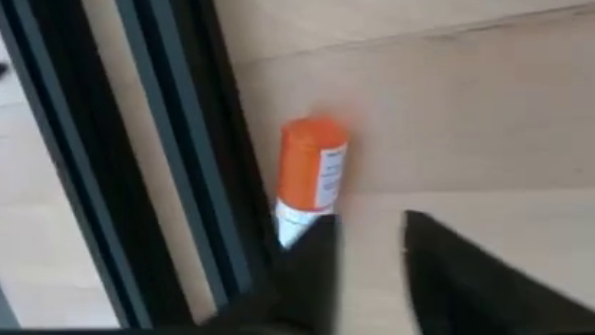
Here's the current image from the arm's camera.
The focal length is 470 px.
Input: From the camera's point of view, is the spot at pixel x=265, y=250 more than 100 mm away?
(A) No
(B) Yes
Output: (B) Yes
Input: How far off is the spot at pixel x=68, y=55 from whoever took this picture?
(A) 237 mm
(B) 547 mm
(C) 156 mm
(D) 360 mm
Output: (C) 156 mm
Input: Using depth, how far is the spot at pixel x=587, y=269 from the spot at pixel x=265, y=250?
(A) 146 mm
(B) 97 mm
(C) 217 mm
Output: (B) 97 mm
